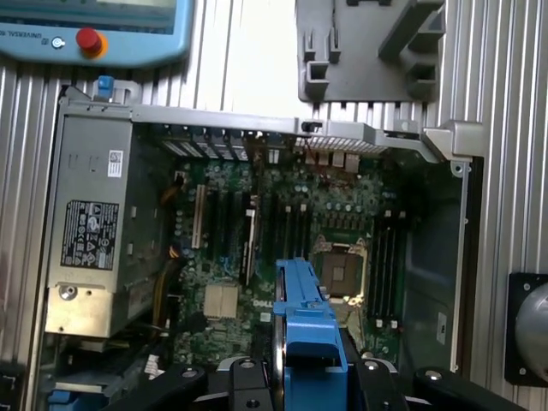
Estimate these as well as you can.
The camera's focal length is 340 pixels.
The surface at column 164, row 117 and the surface at column 169, row 360: which of them is farther from the lens?
The surface at column 169, row 360.
From the camera, how far is the motherboard at column 282, row 223?
Approximately 467 mm.
What is the depth value of the teach pendant at column 95, row 34?
Approximately 438 mm.
